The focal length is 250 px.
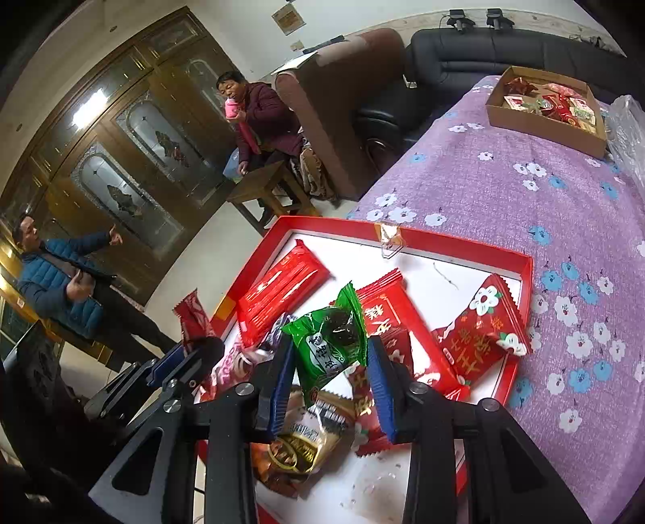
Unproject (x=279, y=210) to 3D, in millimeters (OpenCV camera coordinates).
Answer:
(-270, -367, 1303)

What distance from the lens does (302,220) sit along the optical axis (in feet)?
0.881

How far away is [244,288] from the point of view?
0.870ft

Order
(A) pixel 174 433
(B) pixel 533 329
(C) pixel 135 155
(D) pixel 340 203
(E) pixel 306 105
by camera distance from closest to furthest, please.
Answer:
1. (A) pixel 174 433
2. (B) pixel 533 329
3. (E) pixel 306 105
4. (D) pixel 340 203
5. (C) pixel 135 155

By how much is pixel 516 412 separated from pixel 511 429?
10.2 centimetres

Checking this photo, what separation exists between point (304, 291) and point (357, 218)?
10.5 cm

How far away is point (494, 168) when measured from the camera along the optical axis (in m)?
0.224

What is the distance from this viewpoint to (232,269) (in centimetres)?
178.9

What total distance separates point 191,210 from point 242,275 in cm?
280.4

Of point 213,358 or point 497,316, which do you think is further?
point 213,358

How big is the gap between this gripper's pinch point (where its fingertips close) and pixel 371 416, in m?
0.057

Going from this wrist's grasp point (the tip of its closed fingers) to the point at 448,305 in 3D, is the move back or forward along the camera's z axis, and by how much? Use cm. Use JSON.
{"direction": "forward", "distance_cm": 4.1}

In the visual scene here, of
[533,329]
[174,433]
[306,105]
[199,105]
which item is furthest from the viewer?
[199,105]

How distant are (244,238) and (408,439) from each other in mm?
2062

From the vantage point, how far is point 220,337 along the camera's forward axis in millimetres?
251

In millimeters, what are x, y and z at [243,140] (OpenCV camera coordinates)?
(-604, -978, 1496)

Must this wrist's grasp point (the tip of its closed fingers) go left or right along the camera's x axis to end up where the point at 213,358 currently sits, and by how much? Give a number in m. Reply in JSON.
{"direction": "left", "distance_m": 0.079}

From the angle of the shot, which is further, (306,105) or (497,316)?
(306,105)

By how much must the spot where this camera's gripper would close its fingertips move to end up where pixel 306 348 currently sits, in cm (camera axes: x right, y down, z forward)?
(-1.2, -0.3, -1.5)

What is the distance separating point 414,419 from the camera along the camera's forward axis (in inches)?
2.63

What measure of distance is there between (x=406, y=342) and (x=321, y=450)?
3.44 inches

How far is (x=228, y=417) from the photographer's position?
0.206ft

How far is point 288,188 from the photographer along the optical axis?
1.429 metres

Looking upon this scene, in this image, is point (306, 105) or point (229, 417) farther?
point (306, 105)

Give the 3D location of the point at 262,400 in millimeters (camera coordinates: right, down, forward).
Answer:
(-22, 41, 74)

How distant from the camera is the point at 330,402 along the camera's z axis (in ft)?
0.481

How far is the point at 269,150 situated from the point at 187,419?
171.0cm
